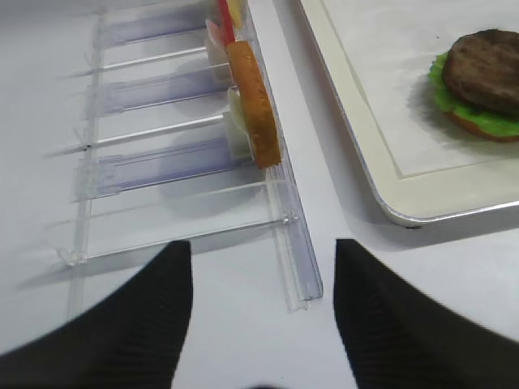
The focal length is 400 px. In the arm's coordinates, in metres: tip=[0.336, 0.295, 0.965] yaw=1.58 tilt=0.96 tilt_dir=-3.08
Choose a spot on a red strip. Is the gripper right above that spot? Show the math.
Red strip: pixel (228, 32)
Going straight down, the gripper lands at: (279, 367)
Gap right in the picture ~ -0.037 m
Gap up in the picture ~ 0.282 m
Picture right, in the arm's axes = (cos(yaw), sin(yaw)) = (cos(1.58), sin(1.58)) = (-0.009, 1.000)
Picture up, in the arm's axes = (-sin(yaw), cos(yaw)) = (-1.000, -0.009)
Move = gap right * picture right + gap up * picture up = -0.037 * (-0.009, 1.000) + 0.282 * (-1.000, -0.009) = (-0.282, -0.040) m
New position = tip + move = (0.336, 0.295) + (-0.282, -0.040) = (0.054, 0.255) m
Length of the move = sqrt((-0.282)**2 + (-0.040)**2) = 0.285 m
Lined up (within 0.02 m)? 0.285 >= 0.02, so no
